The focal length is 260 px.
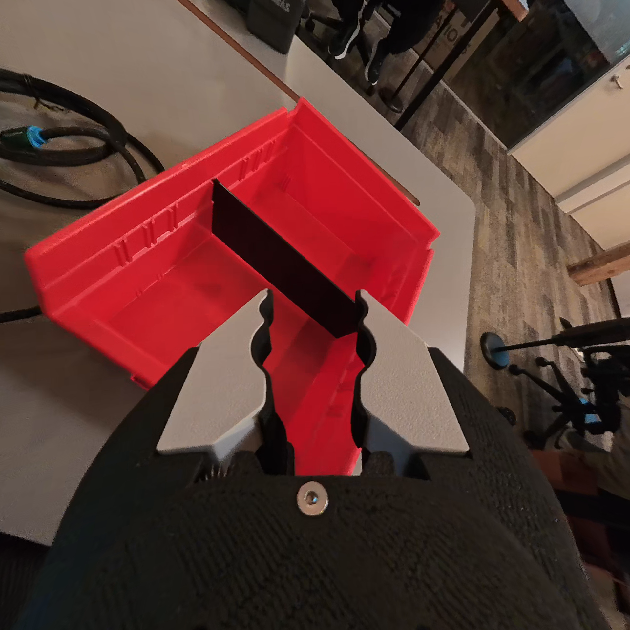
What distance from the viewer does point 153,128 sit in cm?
30.1

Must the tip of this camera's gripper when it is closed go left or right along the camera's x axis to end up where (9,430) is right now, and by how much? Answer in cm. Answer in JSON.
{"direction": "left", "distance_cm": 20.3}

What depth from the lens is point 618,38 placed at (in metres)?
2.336

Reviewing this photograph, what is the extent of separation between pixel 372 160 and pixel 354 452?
1.638 feet

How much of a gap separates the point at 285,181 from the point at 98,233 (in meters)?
0.246

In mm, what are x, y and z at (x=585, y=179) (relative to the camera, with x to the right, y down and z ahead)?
(3274, -1644, 3202)

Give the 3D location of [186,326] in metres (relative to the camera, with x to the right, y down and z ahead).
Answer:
(-0.119, 0.011, 0.244)

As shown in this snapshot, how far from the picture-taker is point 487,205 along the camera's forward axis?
243.7cm

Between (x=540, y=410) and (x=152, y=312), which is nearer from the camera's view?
(x=152, y=312)

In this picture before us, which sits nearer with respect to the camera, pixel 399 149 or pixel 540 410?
pixel 399 149

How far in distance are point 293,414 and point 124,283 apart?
0.610 feet

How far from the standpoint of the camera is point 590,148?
2.958 m

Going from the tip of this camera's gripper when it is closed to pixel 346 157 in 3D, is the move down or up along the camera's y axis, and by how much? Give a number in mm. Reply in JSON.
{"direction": "up", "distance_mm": 163}

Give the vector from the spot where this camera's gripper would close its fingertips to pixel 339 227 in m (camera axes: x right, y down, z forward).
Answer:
(0.034, -0.106, 0.205)

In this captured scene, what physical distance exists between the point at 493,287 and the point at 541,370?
0.673 metres

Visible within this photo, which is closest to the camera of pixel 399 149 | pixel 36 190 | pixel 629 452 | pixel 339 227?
pixel 36 190

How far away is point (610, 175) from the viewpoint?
9.902 ft

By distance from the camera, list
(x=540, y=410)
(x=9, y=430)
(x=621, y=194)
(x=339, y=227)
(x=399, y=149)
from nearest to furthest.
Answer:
1. (x=9, y=430)
2. (x=339, y=227)
3. (x=399, y=149)
4. (x=540, y=410)
5. (x=621, y=194)

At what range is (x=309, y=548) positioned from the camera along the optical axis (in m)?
0.044

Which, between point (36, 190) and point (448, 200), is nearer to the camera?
point (36, 190)

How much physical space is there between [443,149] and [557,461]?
2.474 meters

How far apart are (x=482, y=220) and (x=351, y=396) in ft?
8.715

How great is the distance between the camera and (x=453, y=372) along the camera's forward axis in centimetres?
8.3

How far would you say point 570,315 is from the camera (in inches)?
97.24

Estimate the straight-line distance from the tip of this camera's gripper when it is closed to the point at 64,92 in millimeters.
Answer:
309

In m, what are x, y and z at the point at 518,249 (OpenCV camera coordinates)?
(1.860, -0.595, 2.415)

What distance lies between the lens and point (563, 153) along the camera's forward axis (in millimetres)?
3071
